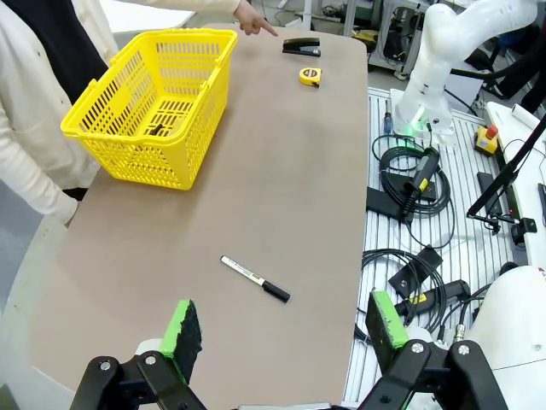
1. How big is the depth gap between the marker seen at [254, 278] and the spot at [248, 376]? I need it in inches.
Approximately 3.2 inches.
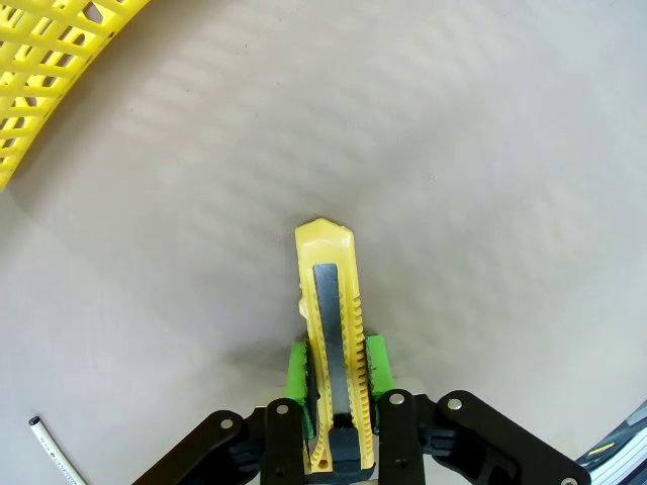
2. How big is the depth gap between the spot at [435, 136] and the spot at [296, 460]? I need it in inches.
Approximately 2.2 inches.
